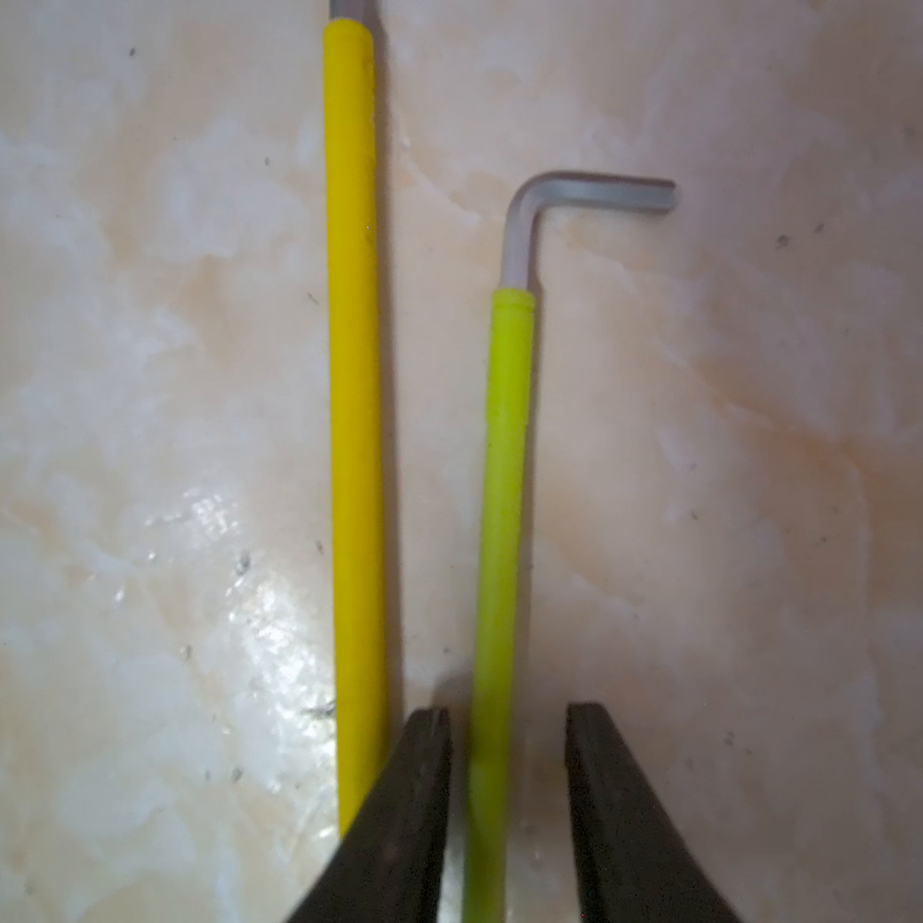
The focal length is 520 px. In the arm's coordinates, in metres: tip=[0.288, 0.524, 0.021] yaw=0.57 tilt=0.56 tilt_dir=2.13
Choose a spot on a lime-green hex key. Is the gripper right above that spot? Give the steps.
Lime-green hex key: at (593, 190)
Going straight down, the gripper lands at: (501, 752)
Offset right in the picture ≈ 0.016 m
Offset up in the picture ≈ 0.098 m
Picture right, in the arm's axes = (cos(yaw), sin(yaw)) = (cos(0.57), sin(0.57)) = (0.842, 0.540)
Picture up, in the arm's axes = (-sin(yaw), cos(yaw)) = (-0.540, 0.842)
Move = offset right × picture right + offset up × picture up = 0.016 × (0.842, 0.540) + 0.098 × (-0.540, 0.842) = (-0.039, 0.091) m
New position = tip + move = (0.288, 0.524) + (-0.039, 0.091) = (0.249, 0.615) m
Distance to move = √((-0.039)² + 0.091²) = 0.099 m
Lined up (within 0.02 m)? 0.099 ≥ 0.02, so no
